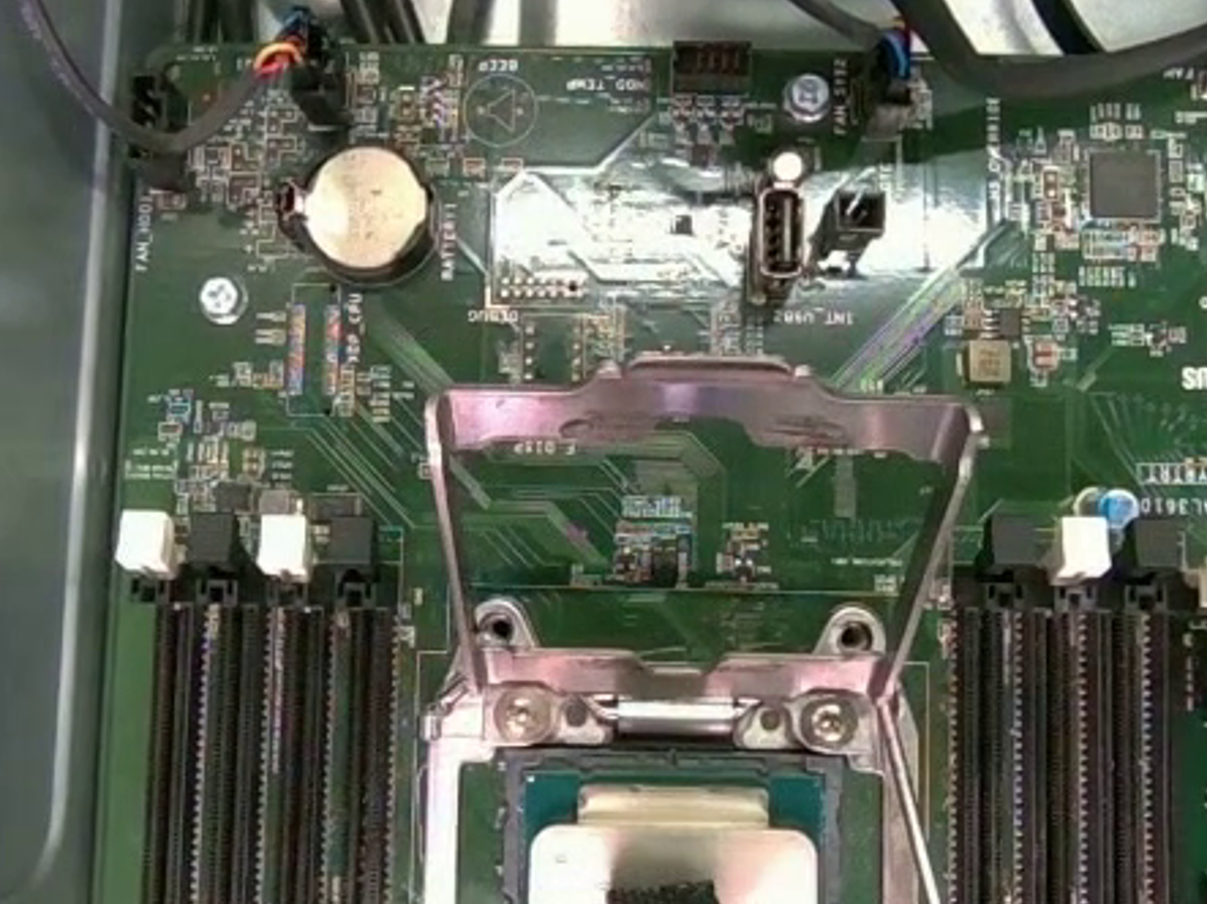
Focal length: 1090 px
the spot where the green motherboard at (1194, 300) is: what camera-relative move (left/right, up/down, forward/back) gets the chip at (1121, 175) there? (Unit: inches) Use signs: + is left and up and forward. -0.4, -0.8, -0.1
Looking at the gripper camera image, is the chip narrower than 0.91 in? Yes
